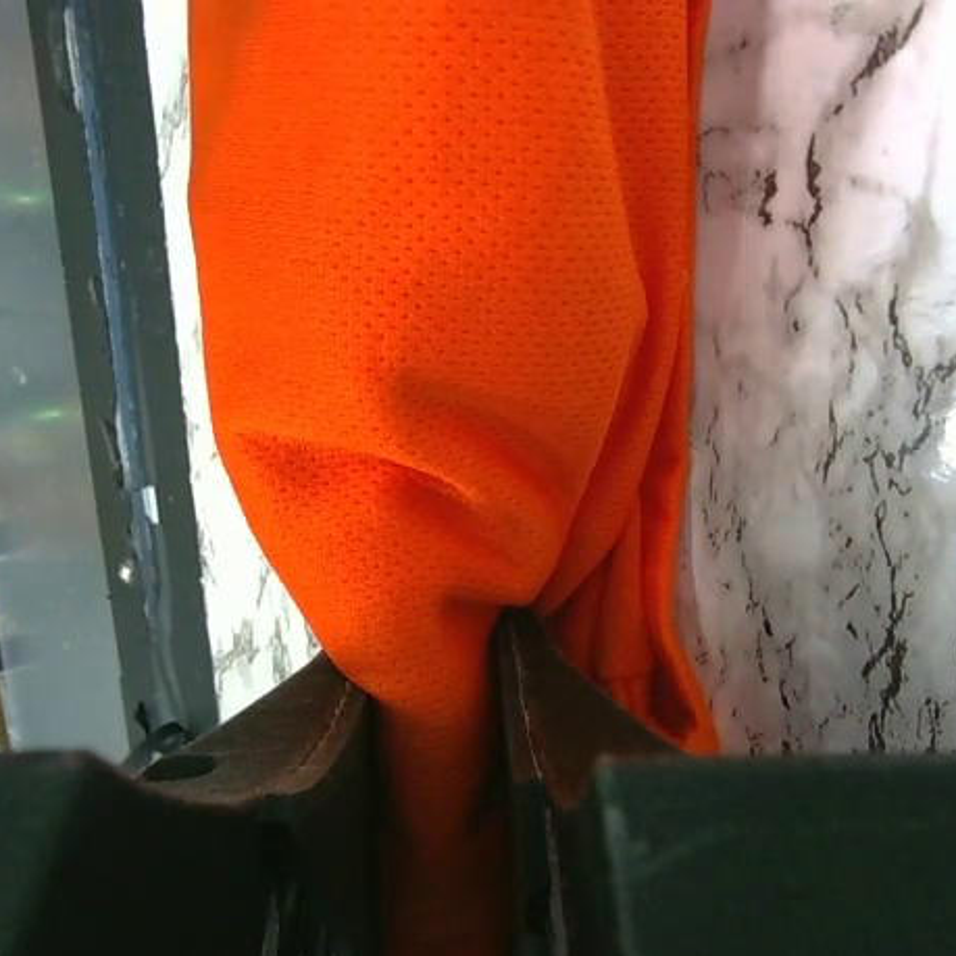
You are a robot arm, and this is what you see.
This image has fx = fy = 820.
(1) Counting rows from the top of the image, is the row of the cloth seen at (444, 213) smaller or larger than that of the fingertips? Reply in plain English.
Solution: The row number is smaller for the cloth seen at (444, 213).
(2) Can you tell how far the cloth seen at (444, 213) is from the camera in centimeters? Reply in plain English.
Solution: Along the camera's viewing axis, the cloth seen at (444, 213) is 8.8 centimetres out.
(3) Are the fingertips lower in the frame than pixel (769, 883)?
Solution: No.
